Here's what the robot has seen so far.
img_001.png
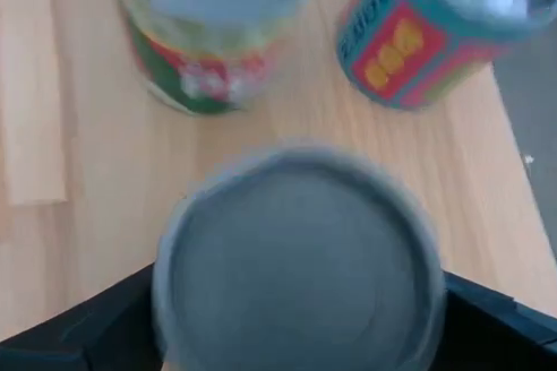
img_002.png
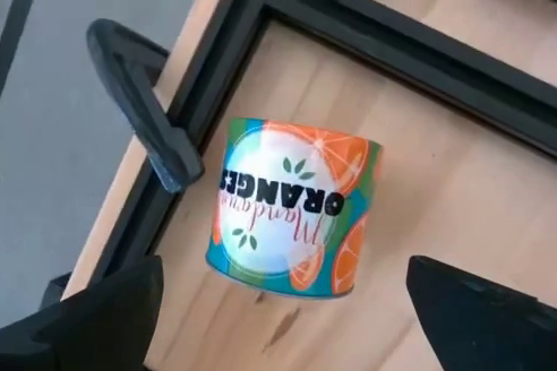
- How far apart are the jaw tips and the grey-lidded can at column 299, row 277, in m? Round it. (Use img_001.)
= 0.02
